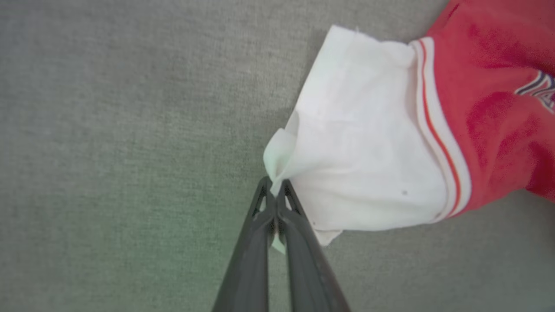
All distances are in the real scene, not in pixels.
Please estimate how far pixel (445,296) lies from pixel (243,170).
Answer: 0.189 m
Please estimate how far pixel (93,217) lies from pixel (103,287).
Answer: 0.040 m
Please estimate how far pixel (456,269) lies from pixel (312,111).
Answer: 0.172 m
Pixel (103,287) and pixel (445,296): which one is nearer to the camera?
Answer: pixel (103,287)
